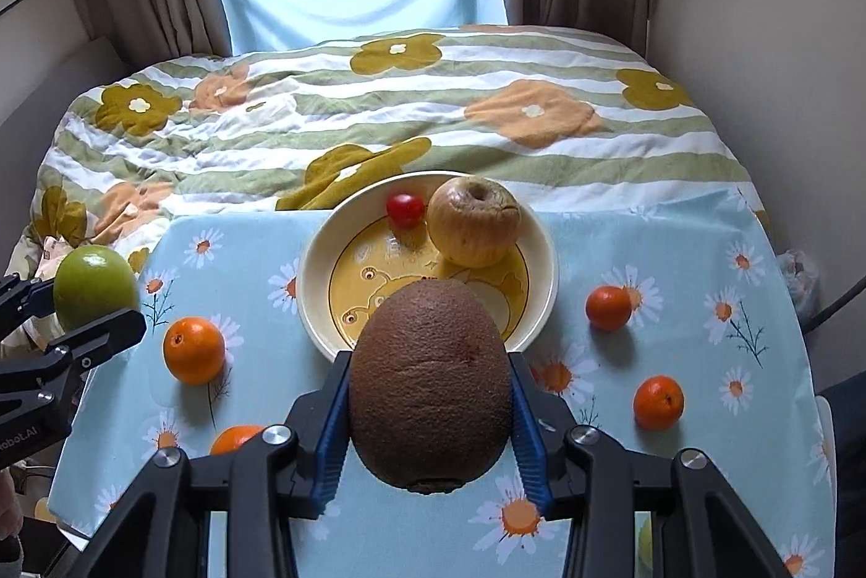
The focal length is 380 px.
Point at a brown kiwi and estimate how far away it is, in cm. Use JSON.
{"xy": [431, 386], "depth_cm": 9.1}
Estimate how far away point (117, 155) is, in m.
0.785
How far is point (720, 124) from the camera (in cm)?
78.2
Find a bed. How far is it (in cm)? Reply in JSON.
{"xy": [365, 117], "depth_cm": 79.3}
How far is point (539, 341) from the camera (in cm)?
27.3
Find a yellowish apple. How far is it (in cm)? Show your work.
Pixel: (474, 229)
Edges: (428, 206), (517, 238)
Span in pixels = √((517 - 428)² + (238 - 206)²) = 95 px
Physical span ≈ 6.9 cm
Distance = focal length × physical span / span in pixels = 380 × 6.9 / 95 = 27.6 cm
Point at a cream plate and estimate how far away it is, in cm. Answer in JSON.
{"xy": [318, 271], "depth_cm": 30.5}
